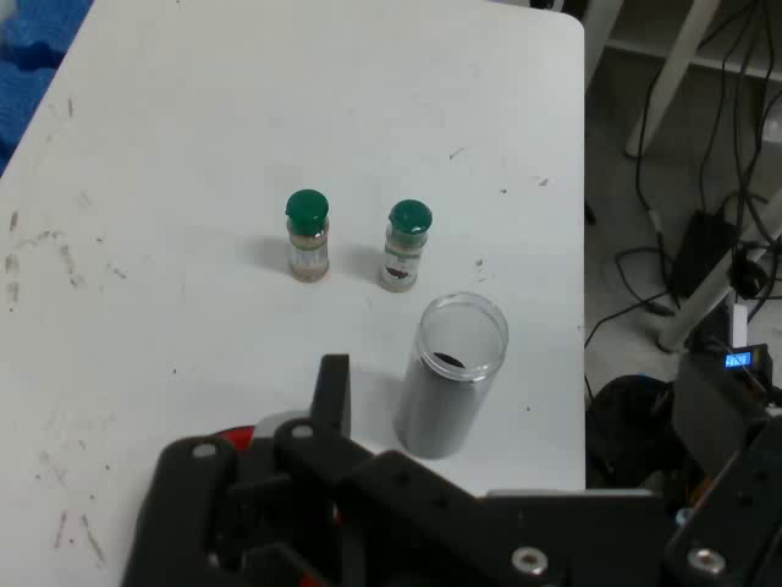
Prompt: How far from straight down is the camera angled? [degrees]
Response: 31

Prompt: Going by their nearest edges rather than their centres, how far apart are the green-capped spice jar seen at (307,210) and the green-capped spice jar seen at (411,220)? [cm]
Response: 4.9

